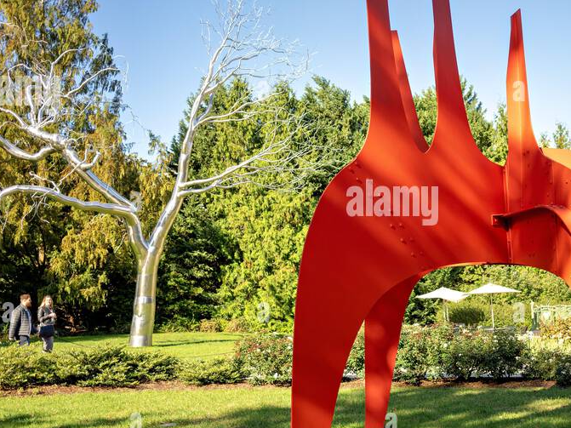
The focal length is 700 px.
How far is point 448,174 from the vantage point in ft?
22.9

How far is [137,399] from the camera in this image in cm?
1362

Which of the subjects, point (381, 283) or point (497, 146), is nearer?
point (381, 283)

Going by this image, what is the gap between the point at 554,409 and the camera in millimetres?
10681

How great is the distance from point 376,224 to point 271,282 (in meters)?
23.1

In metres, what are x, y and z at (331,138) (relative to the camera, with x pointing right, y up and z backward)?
(2.03, 3.28, -30.67)

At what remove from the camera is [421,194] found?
691 centimetres

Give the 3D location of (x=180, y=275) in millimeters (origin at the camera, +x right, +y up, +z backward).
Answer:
(-4683, -2818, -33071)

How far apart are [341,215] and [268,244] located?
23.6 meters

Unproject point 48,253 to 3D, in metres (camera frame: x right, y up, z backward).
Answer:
(-9.93, -1.74, -31.66)

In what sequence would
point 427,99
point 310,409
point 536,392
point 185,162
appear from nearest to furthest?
point 310,409 < point 536,392 < point 185,162 < point 427,99

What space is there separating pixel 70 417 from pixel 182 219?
21.9 metres

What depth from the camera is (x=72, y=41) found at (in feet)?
102

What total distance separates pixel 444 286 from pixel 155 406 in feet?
63.3

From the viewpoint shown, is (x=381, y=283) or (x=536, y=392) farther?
(x=536, y=392)

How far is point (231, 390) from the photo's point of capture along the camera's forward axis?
14480mm

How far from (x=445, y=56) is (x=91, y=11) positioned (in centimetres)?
2801

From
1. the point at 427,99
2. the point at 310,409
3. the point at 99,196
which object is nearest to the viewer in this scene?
the point at 310,409

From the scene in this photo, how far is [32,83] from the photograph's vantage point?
84.1 ft

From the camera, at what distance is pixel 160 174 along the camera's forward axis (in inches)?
1153

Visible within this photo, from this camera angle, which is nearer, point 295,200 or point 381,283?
point 381,283

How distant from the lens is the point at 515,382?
14182mm

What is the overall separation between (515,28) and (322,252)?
3.05 metres
